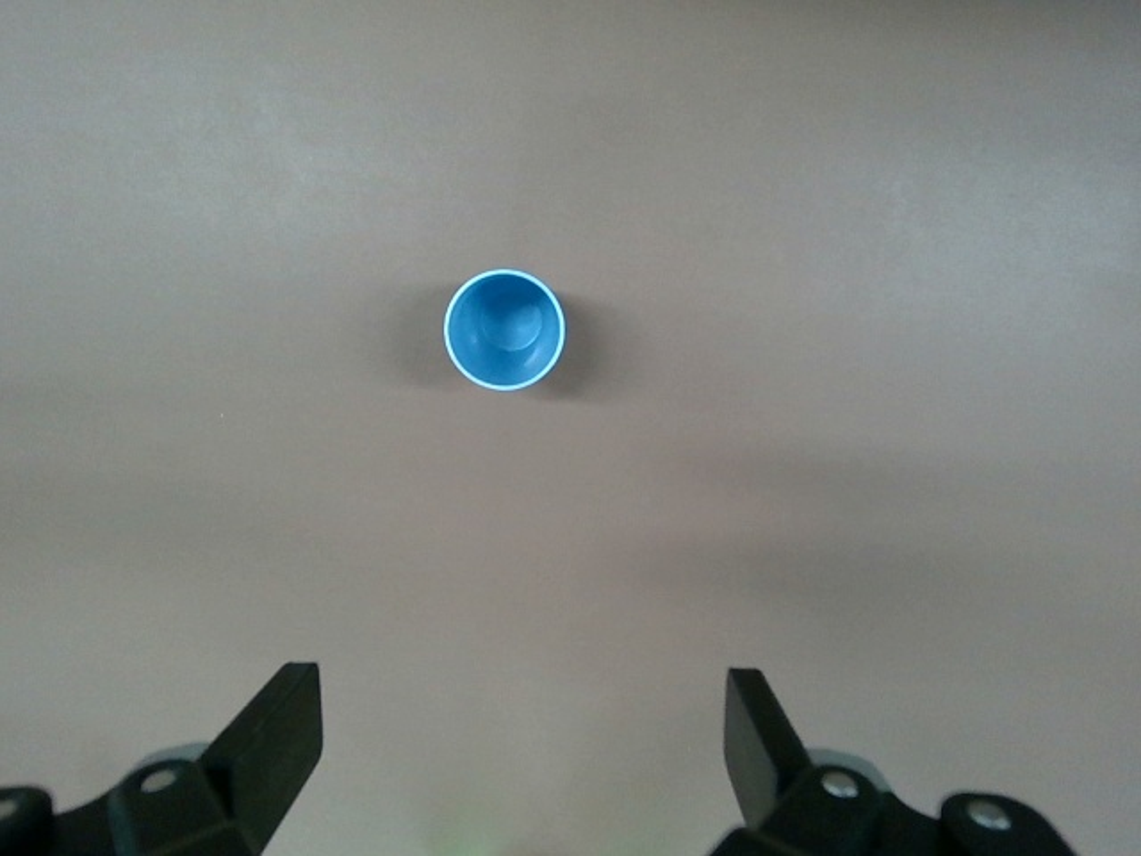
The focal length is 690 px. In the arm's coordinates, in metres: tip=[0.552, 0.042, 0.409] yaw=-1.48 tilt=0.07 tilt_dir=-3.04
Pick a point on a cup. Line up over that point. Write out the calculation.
Cup: at (507, 330)
Spot straight below the gripper: (556, 409)
Error right in the image ≈ -0.038 m
Error up in the image ≈ 0.065 m
Image right, in the arm's axes = (cos(yaw), sin(yaw)) = (cos(-1.48), sin(-1.48)) = (0.091, -0.996)
Image up, in the arm's axes = (-sin(yaw), cos(yaw)) = (0.996, 0.091)
Move = error right * image right + error up * image up = -0.038 * (0.091, -0.996) + 0.065 * (0.996, 0.091) = (0.061, 0.044) m
New position = tip + move = (0.552, 0.042) + (0.061, 0.044) = (0.613, 0.086) m
Distance to move = sqrt(0.061^2 + 0.044^2) = 0.075 m
Lined up before moving (within 0.02 m)? 0.075 >= 0.02, so no
